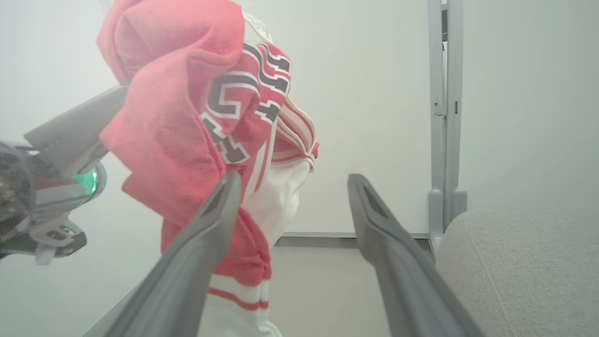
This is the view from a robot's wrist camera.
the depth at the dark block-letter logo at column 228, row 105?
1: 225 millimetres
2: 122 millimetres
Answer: 2
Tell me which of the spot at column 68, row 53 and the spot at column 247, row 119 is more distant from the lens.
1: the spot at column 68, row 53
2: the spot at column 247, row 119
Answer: 1
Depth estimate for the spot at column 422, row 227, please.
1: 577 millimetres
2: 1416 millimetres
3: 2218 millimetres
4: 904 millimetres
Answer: 4
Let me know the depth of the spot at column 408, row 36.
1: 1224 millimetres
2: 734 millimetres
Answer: 2
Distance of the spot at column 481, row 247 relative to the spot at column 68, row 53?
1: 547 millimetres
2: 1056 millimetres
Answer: 2
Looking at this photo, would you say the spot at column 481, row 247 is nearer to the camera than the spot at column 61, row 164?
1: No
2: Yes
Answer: 1
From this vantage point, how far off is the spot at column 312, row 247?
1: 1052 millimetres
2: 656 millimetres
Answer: 1
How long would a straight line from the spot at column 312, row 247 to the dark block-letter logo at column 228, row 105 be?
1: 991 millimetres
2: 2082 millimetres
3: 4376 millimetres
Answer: 1
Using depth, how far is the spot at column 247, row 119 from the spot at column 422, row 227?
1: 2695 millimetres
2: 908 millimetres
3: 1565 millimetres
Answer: 2
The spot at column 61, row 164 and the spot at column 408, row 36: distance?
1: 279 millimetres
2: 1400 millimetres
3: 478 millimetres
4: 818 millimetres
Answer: 4
